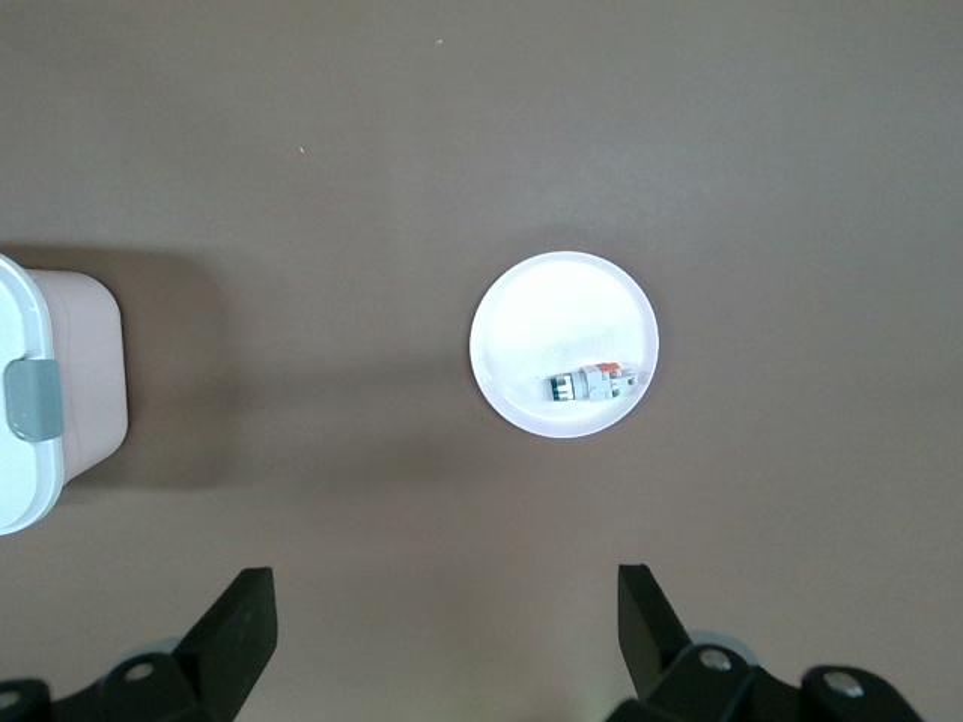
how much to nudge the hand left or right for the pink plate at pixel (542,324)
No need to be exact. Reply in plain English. Something like 3 in right.
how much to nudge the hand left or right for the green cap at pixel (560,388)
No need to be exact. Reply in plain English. Something like 3 in right.
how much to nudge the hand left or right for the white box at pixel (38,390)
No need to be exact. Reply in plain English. Something like 13 in left.
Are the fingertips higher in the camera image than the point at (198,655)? Yes.
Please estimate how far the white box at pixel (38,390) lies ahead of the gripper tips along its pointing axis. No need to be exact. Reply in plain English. Close to 12 in.
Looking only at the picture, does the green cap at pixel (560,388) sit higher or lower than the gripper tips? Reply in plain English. The green cap at pixel (560,388) is higher in the picture.
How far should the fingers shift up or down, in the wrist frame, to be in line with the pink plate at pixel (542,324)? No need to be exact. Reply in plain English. Just 2 in up.
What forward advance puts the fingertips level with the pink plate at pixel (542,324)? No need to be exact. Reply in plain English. Looks like 17 in.
